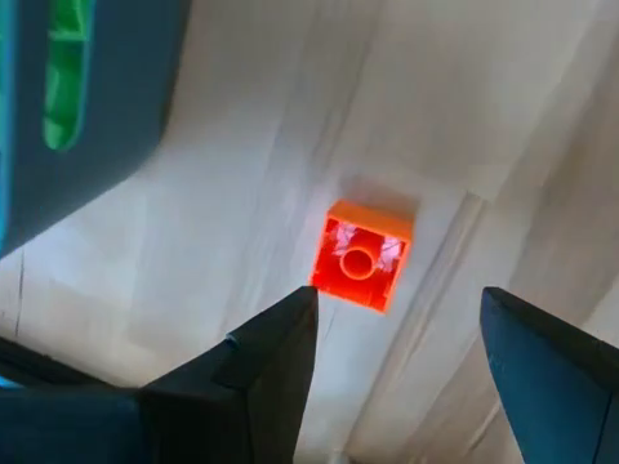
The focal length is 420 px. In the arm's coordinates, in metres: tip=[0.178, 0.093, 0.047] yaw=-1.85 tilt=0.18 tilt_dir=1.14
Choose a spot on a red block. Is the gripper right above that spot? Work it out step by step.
Red block: at (361, 258)
Where the gripper would land: (421, 234)
Gap right in the image ≈ -0.022 m
Gap up in the image ≈ -0.004 m
Image right, in the arm's axes = (cos(yaw), sin(yaw)) = (cos(-1.85), sin(-1.85)) = (-0.276, -0.961)
Image up, in the arm's axes = (-sin(yaw), cos(yaw)) = (0.961, -0.276)
Move = gap right * image right + gap up * image up = -0.022 * (-0.276, -0.961) + (-0.004) * (0.961, -0.276) = (0.002, 0.022) m
Goal = tip + move = (0.178, 0.093) + (0.002, 0.022) = (0.180, 0.115) m
Distance to move = sqrt(0.002^2 + 0.022^2) = 0.022 m
Lined up (within 0.02 m)? 0.022 >= 0.02, so no
